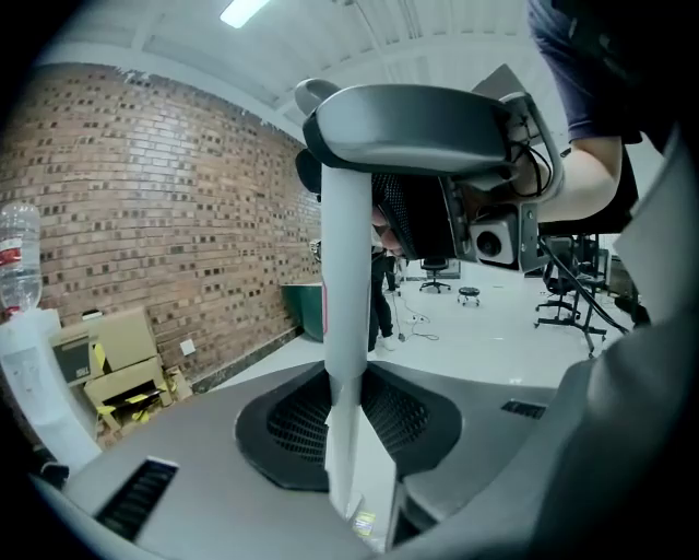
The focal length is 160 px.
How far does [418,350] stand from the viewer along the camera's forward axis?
1299mm

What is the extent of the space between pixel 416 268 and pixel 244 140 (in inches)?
167.58

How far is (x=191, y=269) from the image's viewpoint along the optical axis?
0.878m

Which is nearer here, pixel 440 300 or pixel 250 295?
pixel 250 295

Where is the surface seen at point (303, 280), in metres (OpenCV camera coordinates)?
(-0.470, 0.075, 1.904)

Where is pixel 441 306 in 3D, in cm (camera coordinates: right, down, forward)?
(148.7, 49.2, 224.6)

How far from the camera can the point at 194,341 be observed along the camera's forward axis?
0.860 meters

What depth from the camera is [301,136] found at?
1.805 meters

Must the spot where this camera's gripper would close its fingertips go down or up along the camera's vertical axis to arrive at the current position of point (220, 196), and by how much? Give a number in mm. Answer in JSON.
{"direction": "up", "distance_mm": 653}

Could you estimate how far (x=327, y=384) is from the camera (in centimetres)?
9.3

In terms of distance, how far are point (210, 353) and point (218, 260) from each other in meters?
0.695

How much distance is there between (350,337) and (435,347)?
1.599 metres

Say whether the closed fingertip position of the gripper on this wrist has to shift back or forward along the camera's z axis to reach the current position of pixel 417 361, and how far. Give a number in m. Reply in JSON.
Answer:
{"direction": "forward", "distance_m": 1.045}

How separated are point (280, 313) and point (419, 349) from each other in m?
1.374

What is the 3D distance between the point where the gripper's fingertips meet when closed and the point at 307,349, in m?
1.587

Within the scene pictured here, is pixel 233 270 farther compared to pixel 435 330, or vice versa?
pixel 435 330

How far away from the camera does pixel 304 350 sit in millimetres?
1484

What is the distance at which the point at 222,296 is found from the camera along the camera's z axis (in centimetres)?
107.8

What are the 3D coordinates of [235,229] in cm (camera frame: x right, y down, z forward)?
(-86.8, -36.3, 117.1)

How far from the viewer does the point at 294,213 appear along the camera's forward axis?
177.3cm

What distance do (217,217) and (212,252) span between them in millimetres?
271

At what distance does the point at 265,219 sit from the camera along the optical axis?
143.7 centimetres

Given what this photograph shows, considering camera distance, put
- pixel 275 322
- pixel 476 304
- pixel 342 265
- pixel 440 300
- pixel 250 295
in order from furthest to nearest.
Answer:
1. pixel 440 300
2. pixel 476 304
3. pixel 275 322
4. pixel 250 295
5. pixel 342 265

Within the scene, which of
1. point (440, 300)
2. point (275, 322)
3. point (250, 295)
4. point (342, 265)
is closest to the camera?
point (342, 265)

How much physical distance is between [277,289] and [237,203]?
86.6cm

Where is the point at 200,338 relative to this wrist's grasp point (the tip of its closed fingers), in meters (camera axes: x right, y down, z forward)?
(-1.007, 0.398, 0.788)

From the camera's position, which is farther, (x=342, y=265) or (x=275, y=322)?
(x=275, y=322)
